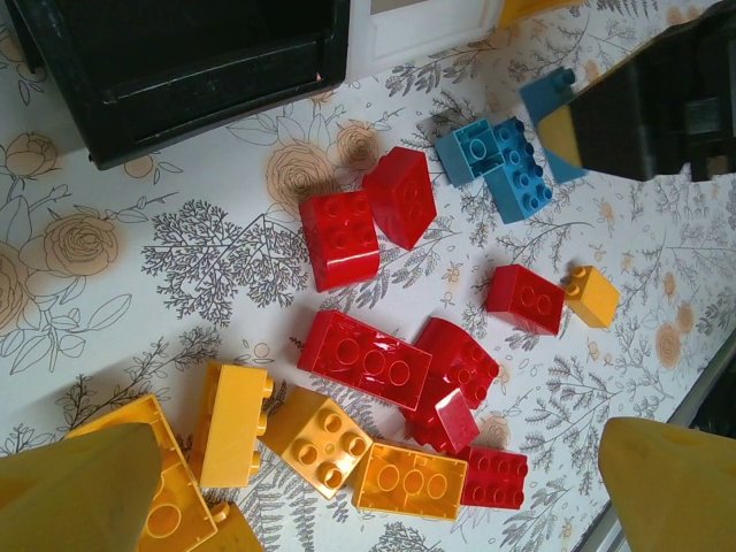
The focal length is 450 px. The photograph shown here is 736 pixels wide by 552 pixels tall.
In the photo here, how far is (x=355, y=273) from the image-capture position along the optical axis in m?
0.234

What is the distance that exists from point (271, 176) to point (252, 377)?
10.4cm

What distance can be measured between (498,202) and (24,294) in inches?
10.40

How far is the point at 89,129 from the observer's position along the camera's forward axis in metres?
0.157

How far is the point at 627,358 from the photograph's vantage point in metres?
0.366

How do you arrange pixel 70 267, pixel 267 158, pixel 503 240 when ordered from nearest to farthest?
pixel 70 267, pixel 267 158, pixel 503 240

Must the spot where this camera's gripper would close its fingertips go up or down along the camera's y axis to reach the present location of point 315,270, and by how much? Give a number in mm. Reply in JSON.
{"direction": "up", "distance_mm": 37}

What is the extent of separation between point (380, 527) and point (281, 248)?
0.524 feet

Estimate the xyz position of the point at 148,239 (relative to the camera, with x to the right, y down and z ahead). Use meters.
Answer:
(-0.100, -0.017, 0.199)

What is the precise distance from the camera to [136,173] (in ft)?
0.653

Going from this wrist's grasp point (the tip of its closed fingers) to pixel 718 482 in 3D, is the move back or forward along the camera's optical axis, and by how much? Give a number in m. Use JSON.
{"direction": "back", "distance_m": 0.029}

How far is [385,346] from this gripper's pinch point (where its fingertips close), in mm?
140

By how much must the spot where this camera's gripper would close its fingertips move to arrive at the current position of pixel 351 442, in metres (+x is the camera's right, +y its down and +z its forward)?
(-0.011, 0.037, 0.099)

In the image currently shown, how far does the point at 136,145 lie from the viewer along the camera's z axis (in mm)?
173

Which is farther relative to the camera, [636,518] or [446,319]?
[446,319]

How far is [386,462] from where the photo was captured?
0.744ft

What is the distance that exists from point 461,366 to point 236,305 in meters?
0.128

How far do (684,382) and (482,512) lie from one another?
25.7cm

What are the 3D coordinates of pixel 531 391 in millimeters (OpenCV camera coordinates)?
(111, 79, 308)

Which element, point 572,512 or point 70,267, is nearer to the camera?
point 70,267

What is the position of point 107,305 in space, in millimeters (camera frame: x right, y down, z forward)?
(-112, 12, 189)

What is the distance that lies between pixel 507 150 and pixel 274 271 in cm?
16.9

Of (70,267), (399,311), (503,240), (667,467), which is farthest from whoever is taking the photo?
(503,240)

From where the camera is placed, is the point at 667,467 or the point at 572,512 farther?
the point at 572,512

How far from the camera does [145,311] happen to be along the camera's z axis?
196mm

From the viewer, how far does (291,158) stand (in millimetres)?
236

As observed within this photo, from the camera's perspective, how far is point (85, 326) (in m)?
0.184
